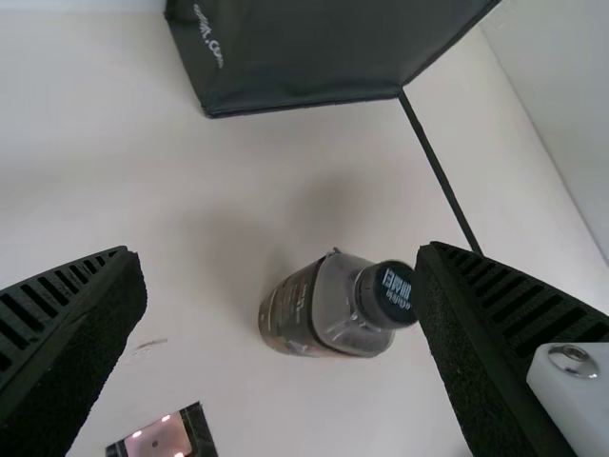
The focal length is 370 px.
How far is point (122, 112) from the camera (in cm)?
33.9
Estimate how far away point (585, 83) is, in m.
0.589
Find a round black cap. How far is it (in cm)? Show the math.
Pixel: (383, 288)
Edge pixels: (383, 262), (387, 329)
Size in pixels = √((387 − 383)² + (329 − 262)²) = 67 px
Physical size ≈ 3.7 cm
Distance = focal length × physical size ÷ size in pixels = 370 × 3.7 ÷ 67 = 20.4 cm
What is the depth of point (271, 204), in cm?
37.9
